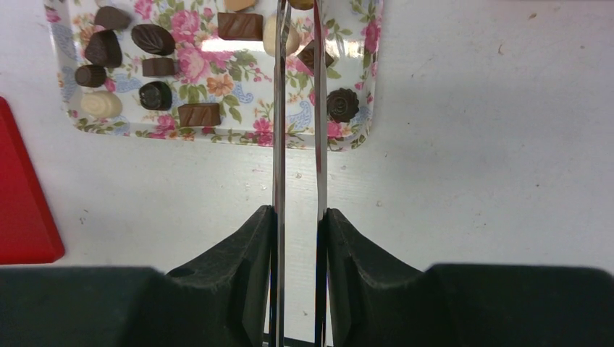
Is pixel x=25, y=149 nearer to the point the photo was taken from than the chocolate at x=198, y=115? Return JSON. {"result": false}
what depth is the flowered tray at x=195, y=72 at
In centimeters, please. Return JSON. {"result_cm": 28.3}
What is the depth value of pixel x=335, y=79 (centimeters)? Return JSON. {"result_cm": 26.3}
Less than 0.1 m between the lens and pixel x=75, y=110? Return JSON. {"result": false}
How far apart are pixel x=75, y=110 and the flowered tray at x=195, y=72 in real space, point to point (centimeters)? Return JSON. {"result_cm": 13.6}
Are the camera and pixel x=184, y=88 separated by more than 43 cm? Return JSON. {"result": false}
